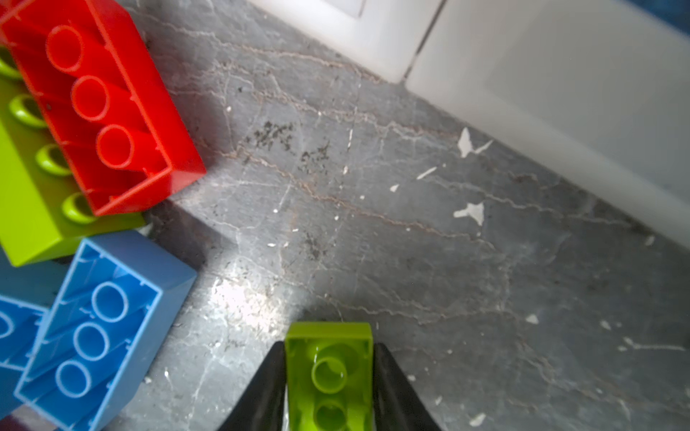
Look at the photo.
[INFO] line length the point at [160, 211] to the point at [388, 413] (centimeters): 10.9
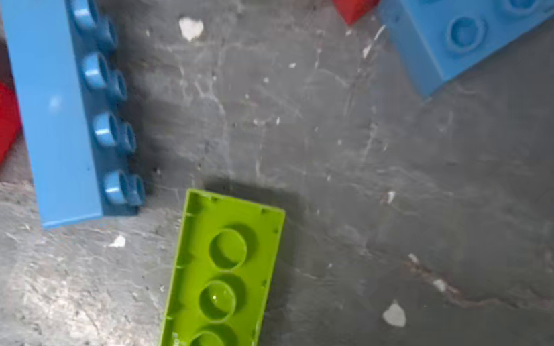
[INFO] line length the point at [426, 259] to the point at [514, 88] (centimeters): 5.6
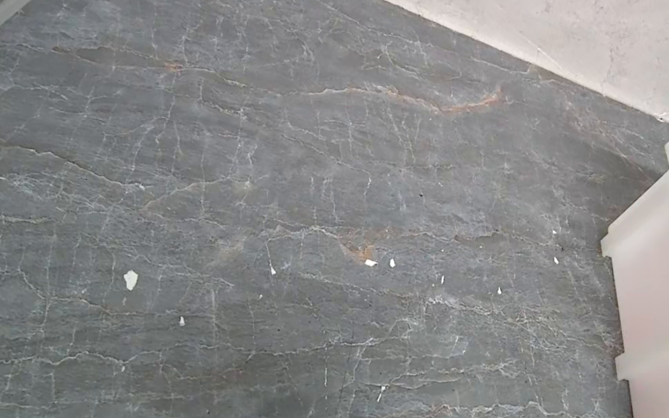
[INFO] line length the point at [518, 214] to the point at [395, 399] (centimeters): 16.7
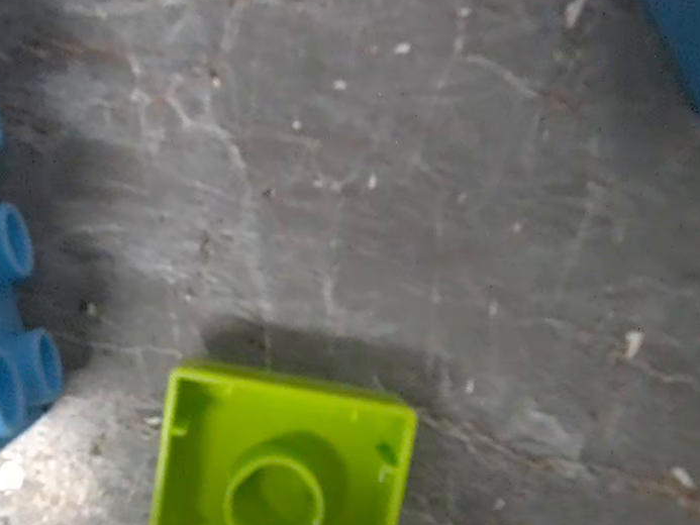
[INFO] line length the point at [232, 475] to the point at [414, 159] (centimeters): 4.8
